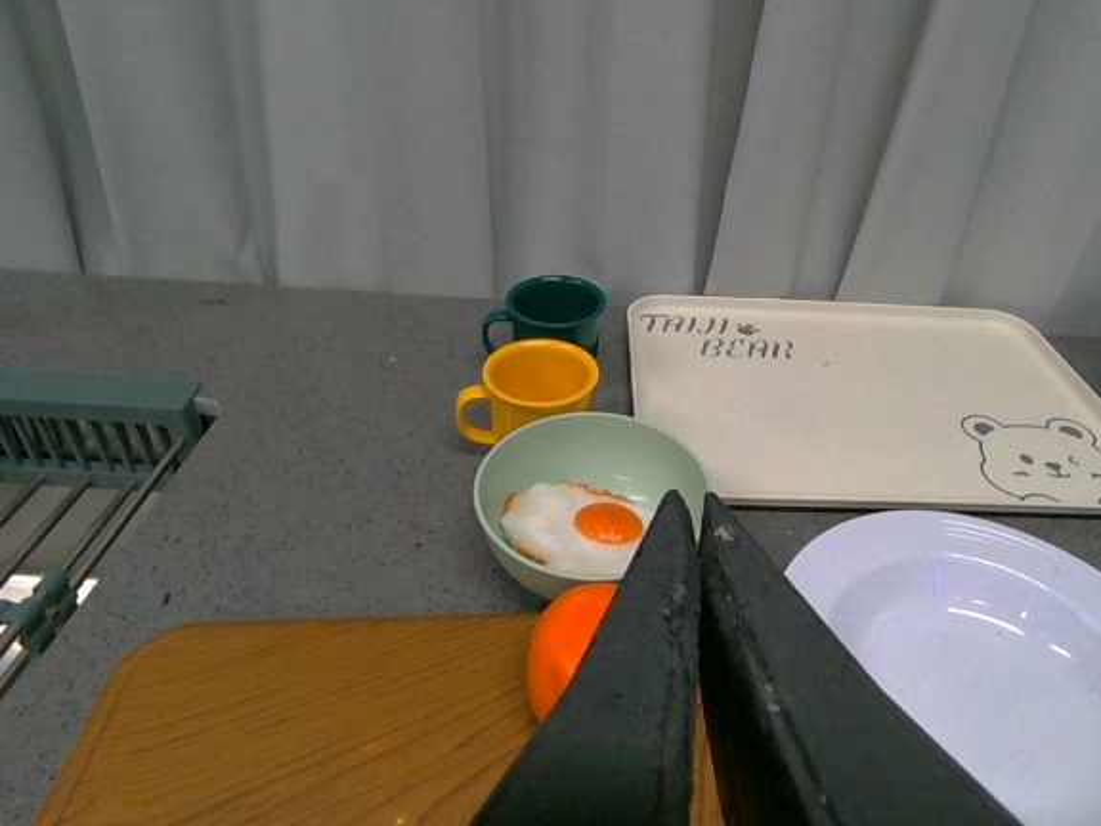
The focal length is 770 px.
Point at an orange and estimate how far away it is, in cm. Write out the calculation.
Pixel: (562, 633)
Edges: (529, 698), (588, 584)
Size in pixels = √((588 − 529)² + (698 − 584)²) = 128 px
Physical size ≈ 5.4 cm
Distance from the camera = focal length × physical size / size in pixels = 770 × 5.4 / 128 = 32.5 cm
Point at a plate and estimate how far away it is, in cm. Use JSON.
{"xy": [1056, 687], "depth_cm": 39.6}
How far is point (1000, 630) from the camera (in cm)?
42.3
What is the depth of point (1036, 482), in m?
0.545
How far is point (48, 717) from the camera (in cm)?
35.3
